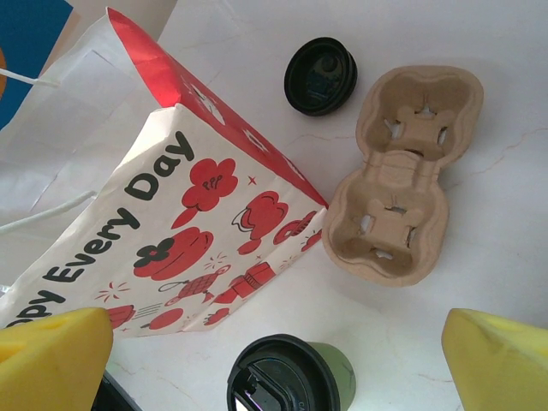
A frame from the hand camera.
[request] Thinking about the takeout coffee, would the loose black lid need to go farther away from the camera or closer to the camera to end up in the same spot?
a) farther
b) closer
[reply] b)
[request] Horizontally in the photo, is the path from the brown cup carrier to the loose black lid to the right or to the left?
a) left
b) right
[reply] a)
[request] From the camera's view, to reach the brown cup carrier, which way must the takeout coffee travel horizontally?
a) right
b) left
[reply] a)
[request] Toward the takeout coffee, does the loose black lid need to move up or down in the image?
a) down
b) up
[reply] a)
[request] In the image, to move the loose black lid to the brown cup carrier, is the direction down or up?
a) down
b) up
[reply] a)
